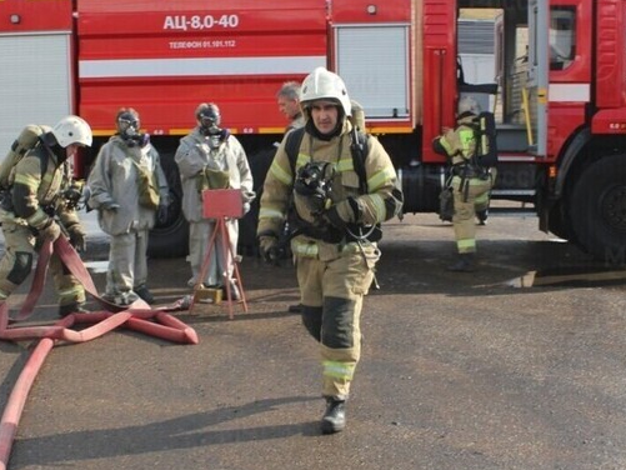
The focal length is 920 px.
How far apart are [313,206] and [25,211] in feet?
9.70

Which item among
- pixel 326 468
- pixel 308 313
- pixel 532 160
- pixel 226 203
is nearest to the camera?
pixel 326 468

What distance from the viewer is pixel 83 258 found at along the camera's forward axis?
1061 cm

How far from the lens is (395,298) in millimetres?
8090

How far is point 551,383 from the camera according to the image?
5.54m

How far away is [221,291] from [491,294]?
241 centimetres

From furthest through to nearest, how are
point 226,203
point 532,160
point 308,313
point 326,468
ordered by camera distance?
point 532,160 > point 226,203 > point 308,313 > point 326,468

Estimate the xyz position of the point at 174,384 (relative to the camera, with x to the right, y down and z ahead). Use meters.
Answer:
(-0.83, 0.90, 5.59)

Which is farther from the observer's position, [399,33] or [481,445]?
[399,33]

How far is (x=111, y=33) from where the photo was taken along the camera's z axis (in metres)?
9.90

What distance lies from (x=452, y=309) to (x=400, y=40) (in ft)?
11.0

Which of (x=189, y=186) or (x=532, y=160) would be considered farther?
(x=532, y=160)

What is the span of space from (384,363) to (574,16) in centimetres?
503

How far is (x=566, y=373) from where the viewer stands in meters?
5.75

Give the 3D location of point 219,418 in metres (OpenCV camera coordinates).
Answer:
(-0.50, 0.98, 4.96)

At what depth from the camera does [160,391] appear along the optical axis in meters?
5.45

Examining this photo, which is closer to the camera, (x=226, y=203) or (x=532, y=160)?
(x=226, y=203)

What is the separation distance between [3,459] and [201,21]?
6486 millimetres

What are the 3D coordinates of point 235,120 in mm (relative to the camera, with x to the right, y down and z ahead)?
(-824, -1218, 9832)

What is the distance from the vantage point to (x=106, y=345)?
6.49m

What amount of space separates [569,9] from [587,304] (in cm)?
331

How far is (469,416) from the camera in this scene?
4.94 metres

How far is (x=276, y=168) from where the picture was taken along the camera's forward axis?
196 inches
